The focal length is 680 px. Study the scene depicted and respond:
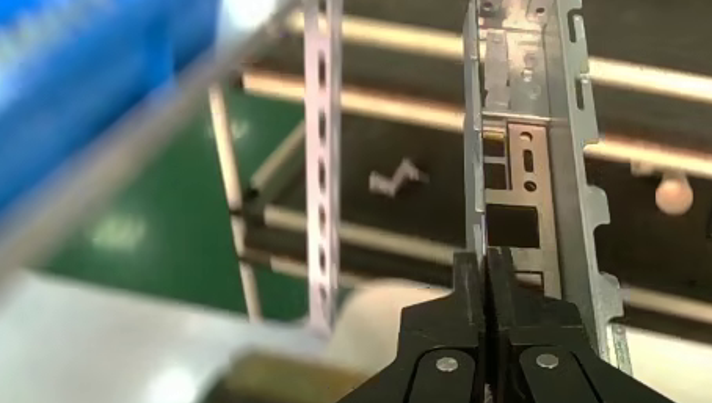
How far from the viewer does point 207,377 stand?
63.9 centimetres

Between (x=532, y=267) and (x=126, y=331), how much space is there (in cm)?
58.3

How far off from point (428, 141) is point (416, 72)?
0.568m

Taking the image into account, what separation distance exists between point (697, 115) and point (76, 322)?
2.712ft

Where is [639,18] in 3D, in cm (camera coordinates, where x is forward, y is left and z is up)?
(121.1, -51.1, 33.2)

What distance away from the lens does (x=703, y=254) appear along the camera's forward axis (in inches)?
52.02

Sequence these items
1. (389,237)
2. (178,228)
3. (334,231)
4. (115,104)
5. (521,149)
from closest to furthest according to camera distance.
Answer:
1. (521,149)
2. (115,104)
3. (334,231)
4. (389,237)
5. (178,228)

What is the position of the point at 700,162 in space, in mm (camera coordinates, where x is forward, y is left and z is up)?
(926, -489, 58)

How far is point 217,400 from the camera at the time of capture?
1.652 feet

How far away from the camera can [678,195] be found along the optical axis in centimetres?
141.8

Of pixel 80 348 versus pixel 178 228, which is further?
pixel 178 228

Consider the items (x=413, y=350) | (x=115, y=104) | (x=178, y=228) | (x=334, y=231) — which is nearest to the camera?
(x=413, y=350)

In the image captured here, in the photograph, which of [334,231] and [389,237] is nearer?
[334,231]

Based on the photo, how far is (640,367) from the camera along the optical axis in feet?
1.899

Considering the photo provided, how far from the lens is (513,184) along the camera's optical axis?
188 millimetres

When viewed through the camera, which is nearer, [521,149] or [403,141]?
[521,149]

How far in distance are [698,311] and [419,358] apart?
48.38 inches

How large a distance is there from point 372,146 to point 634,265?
2.075 feet

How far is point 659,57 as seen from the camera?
3.477ft

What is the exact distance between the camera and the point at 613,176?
4.961ft

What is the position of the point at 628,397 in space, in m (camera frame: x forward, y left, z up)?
(0.105, -0.045, -0.032)

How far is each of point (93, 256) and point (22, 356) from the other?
134.4 cm

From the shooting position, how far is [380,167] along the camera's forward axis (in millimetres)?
1514
